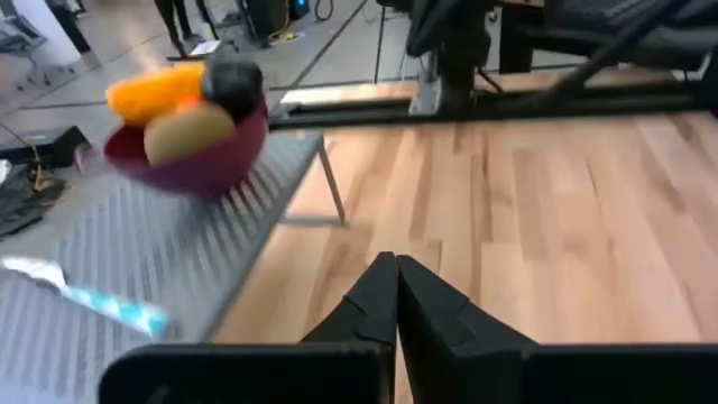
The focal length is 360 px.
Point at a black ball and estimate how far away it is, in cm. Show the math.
Position in the image: (232, 77)
Edges: (202, 90), (261, 90)
Size in pixels = 261 - 202 = 59 px
Real size ~ 5.3 cm
Depth = focal length * real size / size in pixels = 360 * 5.3 / 59 = 32.3 cm
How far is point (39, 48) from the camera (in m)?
4.24
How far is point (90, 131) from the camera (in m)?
2.90
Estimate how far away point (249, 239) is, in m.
0.30
